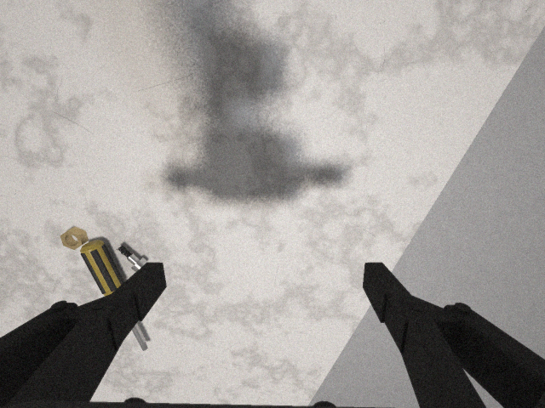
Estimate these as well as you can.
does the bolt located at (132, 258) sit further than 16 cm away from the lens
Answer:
Yes
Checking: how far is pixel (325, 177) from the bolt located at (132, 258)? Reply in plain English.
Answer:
The distance from pixel (325, 177) to the bolt located at (132, 258) is 21.7 cm.
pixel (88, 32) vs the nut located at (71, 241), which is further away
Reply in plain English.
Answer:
Measured from the camera, the farther of pixel (88, 32) and the nut located at (71, 241) is the nut located at (71, 241).
